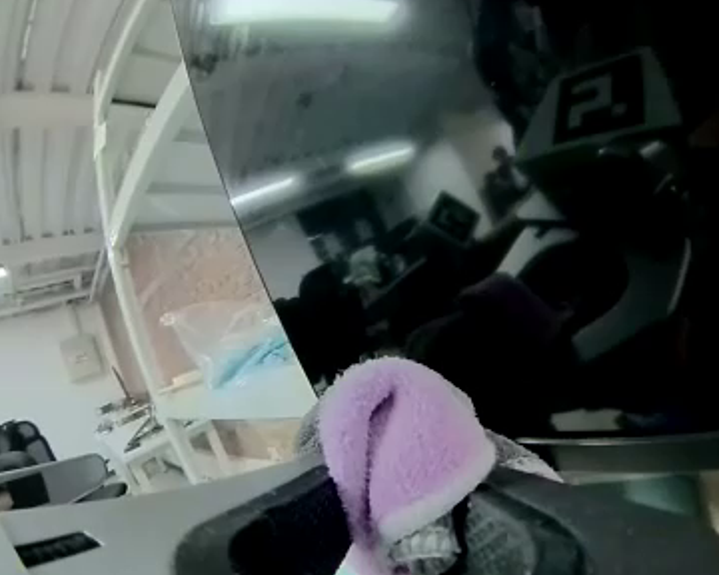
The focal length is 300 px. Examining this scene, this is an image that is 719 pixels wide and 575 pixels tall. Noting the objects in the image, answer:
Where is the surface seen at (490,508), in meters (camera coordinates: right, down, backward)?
(0.033, 0.058, -0.063)

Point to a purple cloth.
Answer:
(400,434)

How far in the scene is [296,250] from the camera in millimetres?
151

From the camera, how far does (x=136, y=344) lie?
2.101 ft

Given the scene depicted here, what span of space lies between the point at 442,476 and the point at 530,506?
0.025m

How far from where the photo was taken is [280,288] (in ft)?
0.552

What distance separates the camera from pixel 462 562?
0.072 metres

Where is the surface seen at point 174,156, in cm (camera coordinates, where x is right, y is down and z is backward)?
(-34.4, -24.3, -49.8)

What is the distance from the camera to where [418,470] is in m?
0.076

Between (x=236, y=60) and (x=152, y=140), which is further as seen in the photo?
(x=152, y=140)

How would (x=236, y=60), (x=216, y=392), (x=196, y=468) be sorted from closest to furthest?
(x=236, y=60) < (x=216, y=392) < (x=196, y=468)

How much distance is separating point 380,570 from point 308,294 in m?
0.124

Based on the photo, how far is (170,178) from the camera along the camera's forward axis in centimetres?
56.6

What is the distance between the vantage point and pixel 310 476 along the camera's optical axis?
0.079 meters

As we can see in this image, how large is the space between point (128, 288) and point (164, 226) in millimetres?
190

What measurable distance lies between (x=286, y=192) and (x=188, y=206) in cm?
71.5

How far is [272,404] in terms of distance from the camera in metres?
0.303
